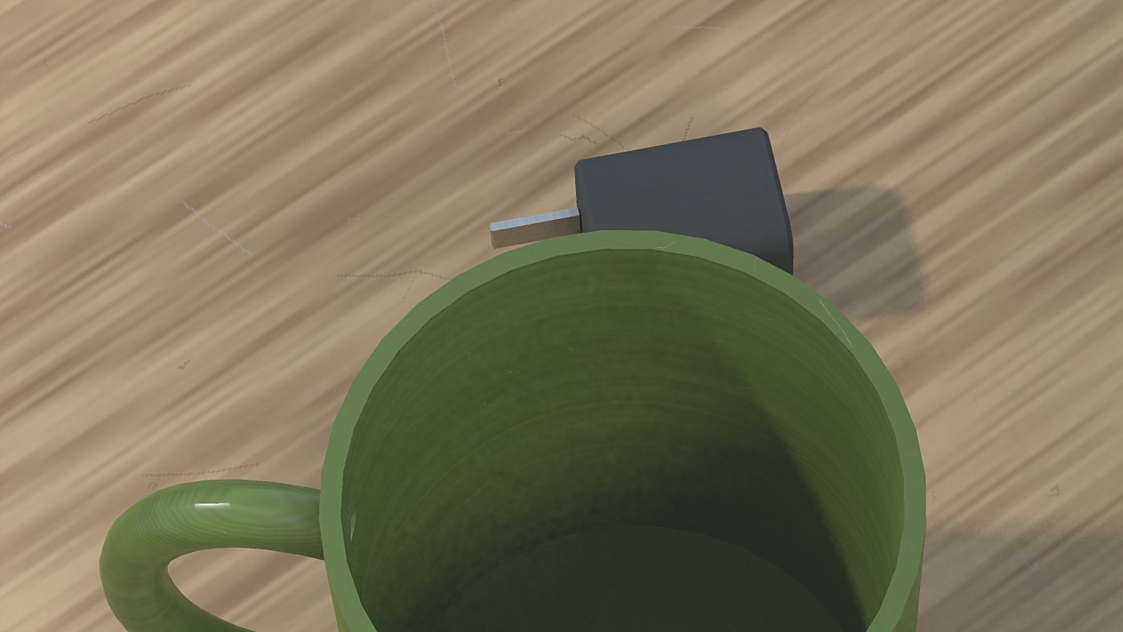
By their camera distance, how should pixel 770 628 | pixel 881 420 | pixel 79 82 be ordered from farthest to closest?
1. pixel 79 82
2. pixel 770 628
3. pixel 881 420

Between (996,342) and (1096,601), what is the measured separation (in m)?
0.05

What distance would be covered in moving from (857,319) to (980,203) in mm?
30

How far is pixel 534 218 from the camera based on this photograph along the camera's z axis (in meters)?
0.71

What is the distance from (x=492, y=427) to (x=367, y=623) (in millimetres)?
70

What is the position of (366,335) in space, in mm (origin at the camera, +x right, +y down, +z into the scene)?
(-32, 3, 725)

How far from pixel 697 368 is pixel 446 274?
9.1cm

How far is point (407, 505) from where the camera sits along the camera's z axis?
2.138ft

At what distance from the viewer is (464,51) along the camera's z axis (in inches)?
29.49

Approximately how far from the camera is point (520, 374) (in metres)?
0.65

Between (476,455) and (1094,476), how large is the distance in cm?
11.0

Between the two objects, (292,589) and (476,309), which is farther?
(292,589)

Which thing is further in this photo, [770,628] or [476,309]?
[770,628]

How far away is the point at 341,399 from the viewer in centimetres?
72.0

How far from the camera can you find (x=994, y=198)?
73.3 cm

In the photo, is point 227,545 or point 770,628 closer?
point 227,545

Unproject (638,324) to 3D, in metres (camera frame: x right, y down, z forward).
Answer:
(0.011, 0.001, 0.639)

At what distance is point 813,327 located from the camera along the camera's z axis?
0.62 metres

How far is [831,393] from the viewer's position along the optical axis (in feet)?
2.06

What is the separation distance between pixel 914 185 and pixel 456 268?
0.257 ft

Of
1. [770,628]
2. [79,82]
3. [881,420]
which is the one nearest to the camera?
[881,420]

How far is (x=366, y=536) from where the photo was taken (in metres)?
0.63

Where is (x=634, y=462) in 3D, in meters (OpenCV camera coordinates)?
(0.011, 0.023, 0.681)
